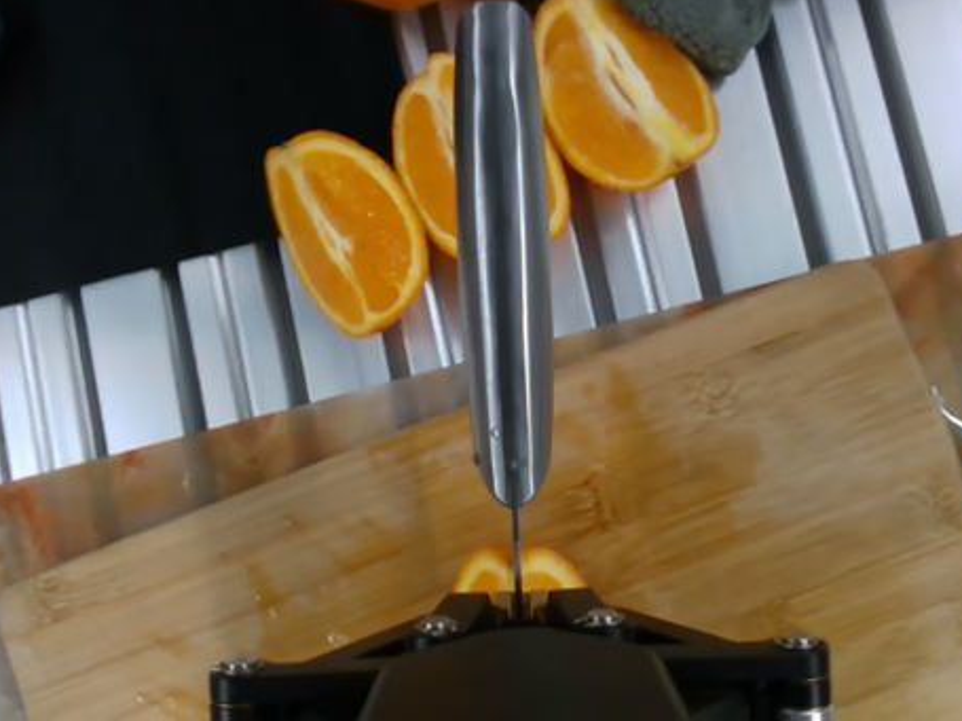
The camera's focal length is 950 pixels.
| camera depth of the orange located at x=631, y=108 | 0.32 metres. |
| the orange located at x=631, y=108 actual length | 0.07 metres. |
| the orange located at x=631, y=108 real width | 0.05 metres. |
